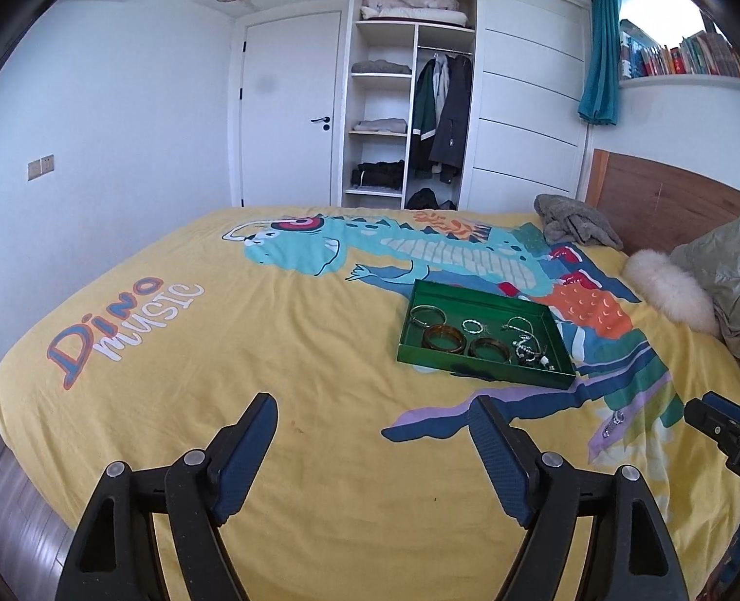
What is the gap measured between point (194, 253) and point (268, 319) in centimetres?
47.5

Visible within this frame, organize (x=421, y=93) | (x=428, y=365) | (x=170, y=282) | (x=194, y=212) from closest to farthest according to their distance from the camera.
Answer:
(x=428, y=365) → (x=170, y=282) → (x=421, y=93) → (x=194, y=212)

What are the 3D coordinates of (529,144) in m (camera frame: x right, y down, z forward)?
(0.889, -0.891, 1.350)

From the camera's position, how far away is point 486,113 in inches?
51.89

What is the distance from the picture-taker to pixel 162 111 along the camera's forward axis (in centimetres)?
132.0

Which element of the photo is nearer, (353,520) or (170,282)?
(353,520)

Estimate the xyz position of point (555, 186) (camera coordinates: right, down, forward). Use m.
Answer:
(1.084, -0.687, 1.432)

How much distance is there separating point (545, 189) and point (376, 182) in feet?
3.40

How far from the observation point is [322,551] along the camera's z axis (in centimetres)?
21.0

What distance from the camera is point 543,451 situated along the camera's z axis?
307 mm

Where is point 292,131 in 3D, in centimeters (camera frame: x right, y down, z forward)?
(-60.8, -133.7, 203.3)

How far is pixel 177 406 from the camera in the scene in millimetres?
323

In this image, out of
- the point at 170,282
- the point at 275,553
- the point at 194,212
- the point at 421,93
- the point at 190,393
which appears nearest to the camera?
the point at 275,553

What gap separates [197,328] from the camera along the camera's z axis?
48.2 cm

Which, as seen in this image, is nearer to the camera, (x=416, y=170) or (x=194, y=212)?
(x=416, y=170)

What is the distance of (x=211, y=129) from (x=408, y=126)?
156.2 centimetres

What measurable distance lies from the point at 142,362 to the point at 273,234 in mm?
627

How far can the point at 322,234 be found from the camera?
92.3 centimetres

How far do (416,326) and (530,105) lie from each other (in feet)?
5.13

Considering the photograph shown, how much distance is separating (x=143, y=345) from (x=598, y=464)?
0.74m

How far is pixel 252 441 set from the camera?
85 millimetres

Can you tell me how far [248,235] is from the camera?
3.021 ft

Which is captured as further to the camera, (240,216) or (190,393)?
(240,216)
